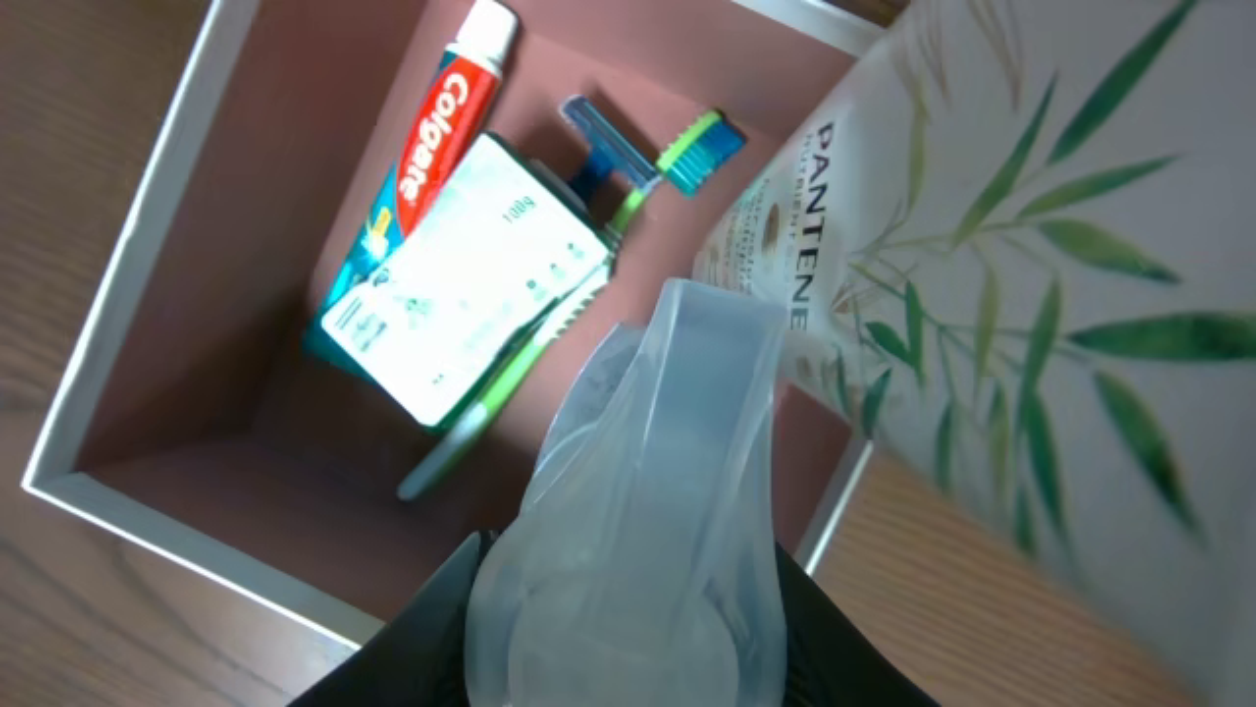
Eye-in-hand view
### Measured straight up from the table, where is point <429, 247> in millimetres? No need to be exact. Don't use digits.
forty-one millimetres

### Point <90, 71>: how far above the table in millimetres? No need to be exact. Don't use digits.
zero millimetres

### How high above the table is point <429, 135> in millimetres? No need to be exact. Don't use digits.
twenty-three millimetres

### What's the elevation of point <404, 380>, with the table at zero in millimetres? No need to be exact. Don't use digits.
thirty-seven millimetres

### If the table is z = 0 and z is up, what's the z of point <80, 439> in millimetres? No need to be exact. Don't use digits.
eighty-five millimetres

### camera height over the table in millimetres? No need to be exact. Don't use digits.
two hundred forty-three millimetres

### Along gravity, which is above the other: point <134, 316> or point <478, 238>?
point <134, 316>

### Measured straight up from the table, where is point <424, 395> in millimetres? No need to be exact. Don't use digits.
thirty-six millimetres

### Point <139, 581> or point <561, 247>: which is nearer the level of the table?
point <139, 581>

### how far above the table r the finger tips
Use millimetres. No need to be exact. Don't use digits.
one hundred fifty millimetres

